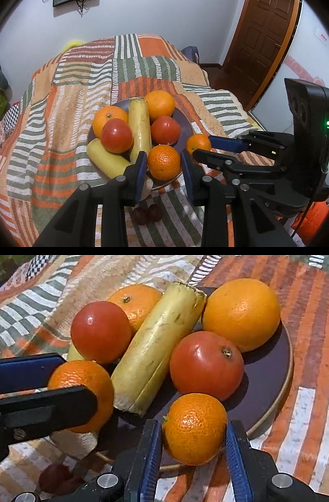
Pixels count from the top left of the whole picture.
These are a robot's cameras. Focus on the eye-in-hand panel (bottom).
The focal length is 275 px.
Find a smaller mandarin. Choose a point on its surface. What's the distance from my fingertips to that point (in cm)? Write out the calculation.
Where the fingertips would meet: pixel (193, 438), depth ≈ 12.9 cm
Smaller mandarin: pixel (195, 428), depth ≈ 11.6 cm
Ahead = object depth - fingertip depth = 11.6 - 12.9 = -1.3 cm
Right of the fingertips ≈ 0.1 cm
Down from the fingertips ≈ -0.8 cm
Total distance = sqrt(ahead^2 + right^2 + down^2) = sqrt((-1.3)^2 + 0.1^2 + (-0.8)^2) = 1.5 cm
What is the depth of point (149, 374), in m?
0.19
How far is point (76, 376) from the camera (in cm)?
12.3
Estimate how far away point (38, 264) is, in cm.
78.0
